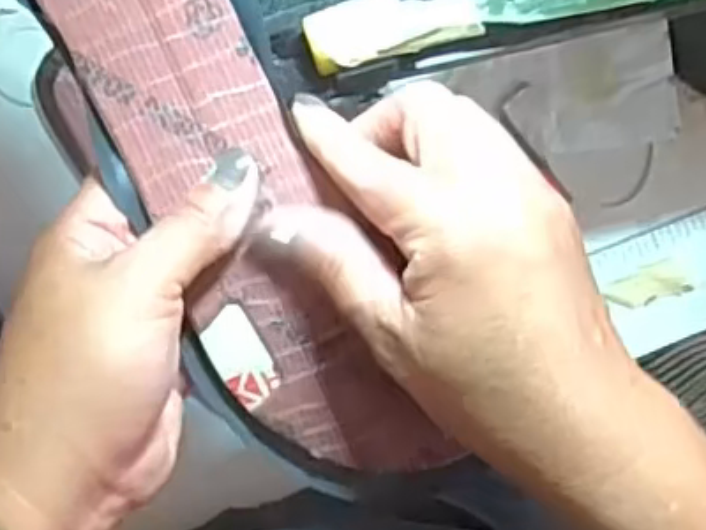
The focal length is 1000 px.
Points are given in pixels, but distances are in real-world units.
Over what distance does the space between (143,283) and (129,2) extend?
0.096 m

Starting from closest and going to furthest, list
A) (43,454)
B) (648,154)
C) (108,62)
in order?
(43,454) → (108,62) → (648,154)

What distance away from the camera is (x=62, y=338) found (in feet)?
0.918

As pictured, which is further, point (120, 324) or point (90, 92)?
point (90, 92)

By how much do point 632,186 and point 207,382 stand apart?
321 millimetres

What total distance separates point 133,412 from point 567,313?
0.418 ft

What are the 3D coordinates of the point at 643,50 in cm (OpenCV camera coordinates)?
(15.7, -11.7, 54.6)

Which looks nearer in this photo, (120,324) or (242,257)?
(120,324)

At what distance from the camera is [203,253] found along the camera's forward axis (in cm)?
30.8

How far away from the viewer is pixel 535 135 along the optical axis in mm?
555

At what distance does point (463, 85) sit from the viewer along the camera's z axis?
21.62 inches

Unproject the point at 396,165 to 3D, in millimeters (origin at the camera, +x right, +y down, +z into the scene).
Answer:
(13, -31, 312)

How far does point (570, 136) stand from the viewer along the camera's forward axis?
0.558 meters

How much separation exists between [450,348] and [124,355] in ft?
0.303

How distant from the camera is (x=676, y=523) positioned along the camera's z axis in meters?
0.293

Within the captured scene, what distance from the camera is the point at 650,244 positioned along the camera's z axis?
0.571 metres

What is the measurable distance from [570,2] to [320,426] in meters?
0.178

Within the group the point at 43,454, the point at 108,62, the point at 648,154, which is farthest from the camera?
the point at 648,154

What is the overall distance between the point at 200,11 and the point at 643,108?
1.033 feet

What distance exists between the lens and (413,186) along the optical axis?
30.0 cm

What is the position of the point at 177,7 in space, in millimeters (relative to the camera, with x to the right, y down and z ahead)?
(-58, -85, 322)

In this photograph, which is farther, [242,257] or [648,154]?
[648,154]

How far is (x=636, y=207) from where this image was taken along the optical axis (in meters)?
0.570
